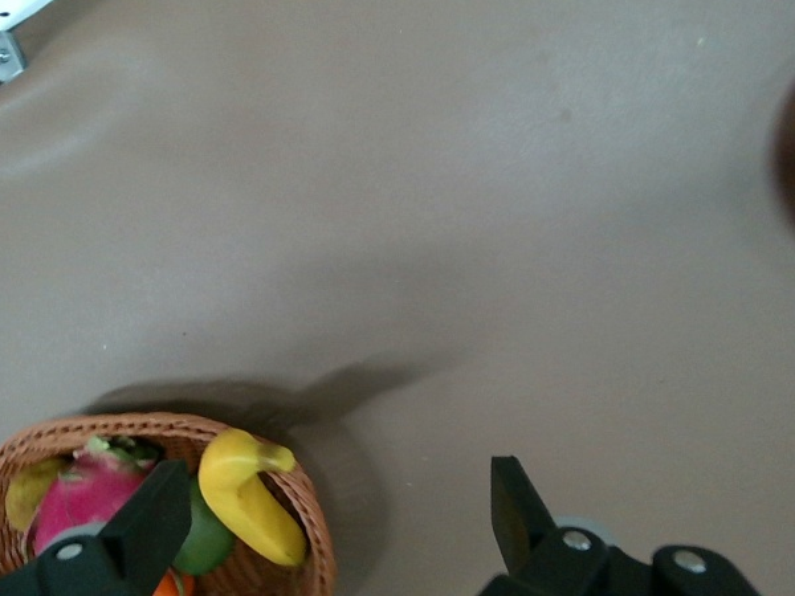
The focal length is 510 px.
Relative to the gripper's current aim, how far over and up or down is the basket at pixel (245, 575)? Left by 108 millimetres, down by 256 millimetres.
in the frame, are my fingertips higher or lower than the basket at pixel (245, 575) Higher.
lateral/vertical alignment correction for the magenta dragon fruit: Left by 214 millimetres, down by 137 millimetres.
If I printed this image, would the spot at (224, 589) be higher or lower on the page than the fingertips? Lower.
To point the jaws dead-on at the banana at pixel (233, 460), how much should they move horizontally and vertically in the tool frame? Left by 84 millimetres, down by 85 millimetres.
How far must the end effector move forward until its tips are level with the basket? 292 millimetres.
